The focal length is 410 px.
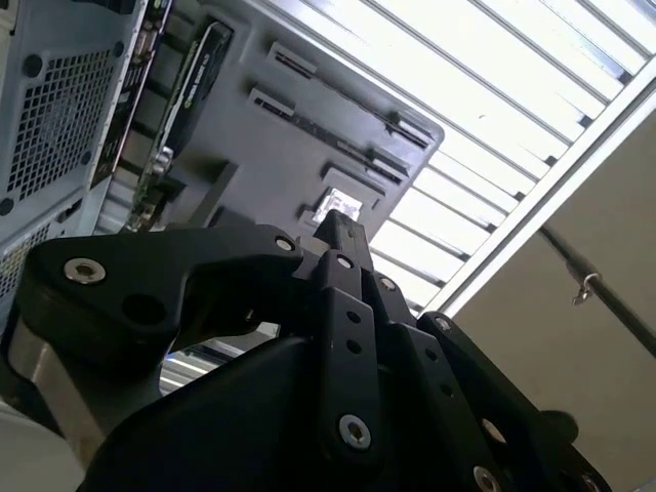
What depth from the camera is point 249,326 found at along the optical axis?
10.6 cm

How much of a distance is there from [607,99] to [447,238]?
17.5 cm

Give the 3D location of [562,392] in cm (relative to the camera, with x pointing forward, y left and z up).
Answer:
(169.1, -99.1, -62.0)

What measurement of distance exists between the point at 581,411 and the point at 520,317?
68.0cm

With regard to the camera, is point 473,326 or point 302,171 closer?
point 302,171

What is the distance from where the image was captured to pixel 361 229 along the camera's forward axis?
156 millimetres

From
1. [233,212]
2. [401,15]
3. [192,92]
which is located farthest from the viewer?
[233,212]

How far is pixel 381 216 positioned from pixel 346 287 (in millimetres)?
282

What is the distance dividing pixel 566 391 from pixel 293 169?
181.6 centimetres

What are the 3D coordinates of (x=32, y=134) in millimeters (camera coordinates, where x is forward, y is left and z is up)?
(208, 153, 57)

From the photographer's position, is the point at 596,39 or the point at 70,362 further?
the point at 596,39

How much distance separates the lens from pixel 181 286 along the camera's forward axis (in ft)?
0.258

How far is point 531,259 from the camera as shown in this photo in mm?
1332

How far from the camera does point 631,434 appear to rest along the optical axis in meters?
1.826

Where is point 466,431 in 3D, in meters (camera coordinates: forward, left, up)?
(0.072, -0.025, -0.033)

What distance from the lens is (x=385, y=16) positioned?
0.990 feet

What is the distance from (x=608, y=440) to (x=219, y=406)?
7.855ft

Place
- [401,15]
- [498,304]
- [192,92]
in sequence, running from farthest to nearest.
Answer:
[498,304]
[401,15]
[192,92]

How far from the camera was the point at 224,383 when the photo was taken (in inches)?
2.71

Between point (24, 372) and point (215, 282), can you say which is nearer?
point (24, 372)

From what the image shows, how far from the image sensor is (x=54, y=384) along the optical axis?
68mm

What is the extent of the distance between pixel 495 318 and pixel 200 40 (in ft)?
4.817

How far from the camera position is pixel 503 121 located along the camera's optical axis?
0.342 meters
